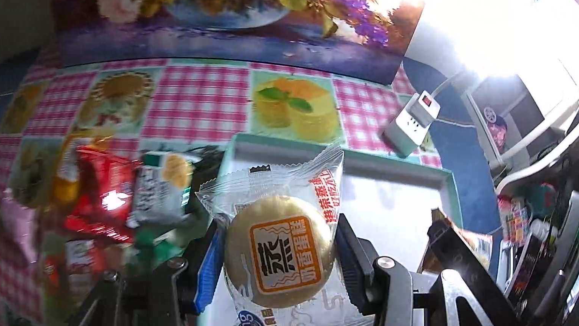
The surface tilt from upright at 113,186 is 47°.
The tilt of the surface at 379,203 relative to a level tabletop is 0°.
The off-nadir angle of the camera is 29°.
